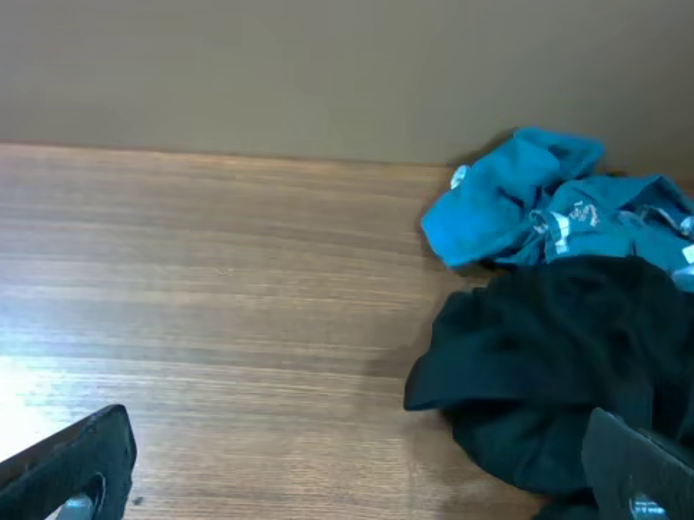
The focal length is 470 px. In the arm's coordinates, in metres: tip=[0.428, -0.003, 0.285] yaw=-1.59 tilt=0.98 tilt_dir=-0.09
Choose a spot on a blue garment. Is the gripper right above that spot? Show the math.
Blue garment: at (529, 211)
Where the gripper would land: (324, 510)
Error right in the image ≈ 0.189 m
Error up in the image ≈ 0.268 m
Image right, in the arm's axes = (cos(yaw), sin(yaw)) = (cos(-1.59), sin(-1.59)) = (-0.019, -1.000)
Image up, in the arm's axes = (-sin(yaw), cos(yaw)) = (1.000, -0.019)
Move = error right * image right + error up * image up = 0.189 * (-0.019, -1.000) + 0.268 * (1.000, -0.019) = (0.264, -0.194) m
Target = tip + move = (0.428, -0.003) + (0.264, -0.194) = (0.692, -0.197) m
Length of the move = sqrt(0.264^2 + (-0.194)^2) = 0.328 m
Lined up (within 0.02 m)? 0.328 >= 0.02, so no
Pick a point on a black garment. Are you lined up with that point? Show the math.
Black garment: at (581, 337)
Where the gripper would land: (324, 510)
Error right in the image ≈ 0.170 m
Error up in the image ≈ 0.105 m
Image right, in the arm's axes = (cos(yaw), sin(yaw)) = (cos(-1.59), sin(-1.59)) = (-0.019, -1.000)
Image up, in the arm's axes = (-sin(yaw), cos(yaw)) = (1.000, -0.019)
Move = error right * image right + error up * image up = 0.170 * (-0.019, -1.000) + 0.105 * (1.000, -0.019) = (0.102, -0.172) m
Target = tip + move = (0.428, -0.003) + (0.102, -0.172) = (0.530, -0.175) m
Length of the move = sqrt(0.102^2 + (-0.172)^2) = 0.200 m
Lined up (within 0.02 m)? 0.200 >= 0.02, so no
